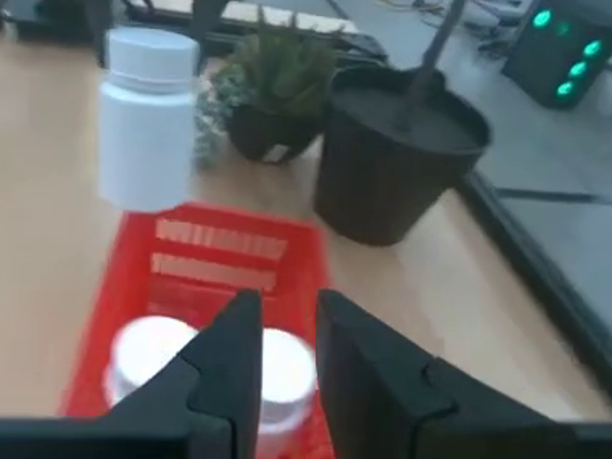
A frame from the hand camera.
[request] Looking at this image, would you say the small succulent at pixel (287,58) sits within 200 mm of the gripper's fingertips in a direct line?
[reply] No.
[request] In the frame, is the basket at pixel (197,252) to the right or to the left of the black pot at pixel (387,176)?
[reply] left
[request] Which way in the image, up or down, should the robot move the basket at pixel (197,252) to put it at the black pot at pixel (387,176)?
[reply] up
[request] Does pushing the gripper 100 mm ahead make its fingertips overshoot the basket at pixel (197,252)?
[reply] No.
